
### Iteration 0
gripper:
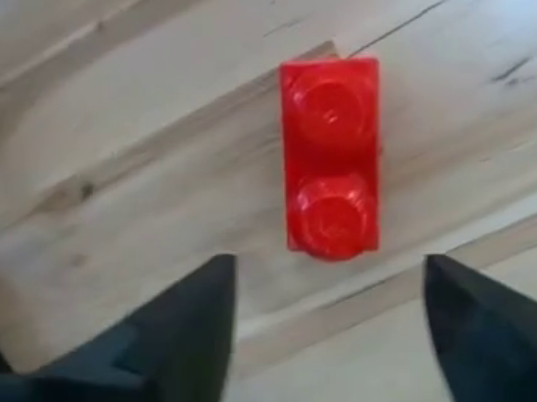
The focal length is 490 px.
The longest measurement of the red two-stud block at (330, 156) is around 5.7 centimetres.
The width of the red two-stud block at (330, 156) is 2.9 centimetres.

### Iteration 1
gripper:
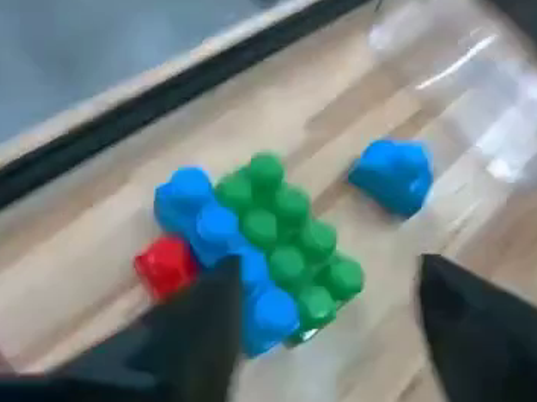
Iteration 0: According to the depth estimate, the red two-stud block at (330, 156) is 14.2 centimetres from the camera.
